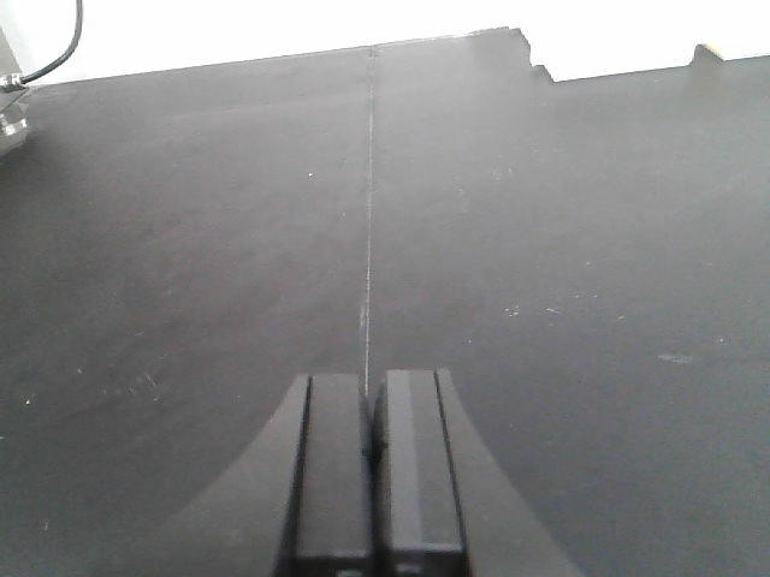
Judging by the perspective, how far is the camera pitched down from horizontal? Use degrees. 39 deg
